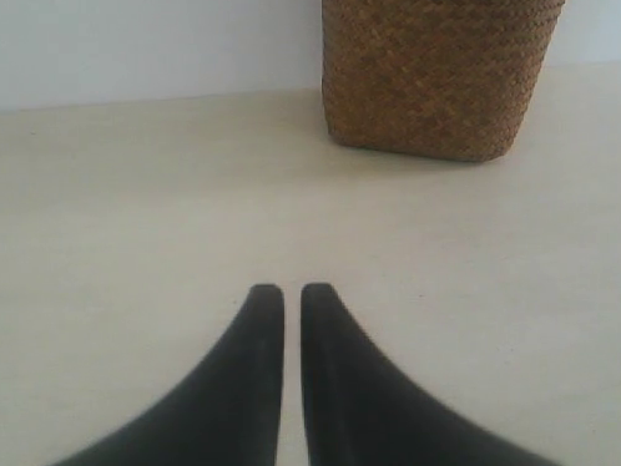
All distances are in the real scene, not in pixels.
Let me check the distance from the point at (429,15) to the point at (460,302). About 0.218 m, straight-line.
does the point at (460,302) sit closer to the lens than the point at (324,41) does
Answer yes or no. Yes
What's the depth to the point at (170,280)? The camera is 0.422 m from the point at (170,280).
How far from the camera would you say the point at (437,348) is? Around 0.380 m.
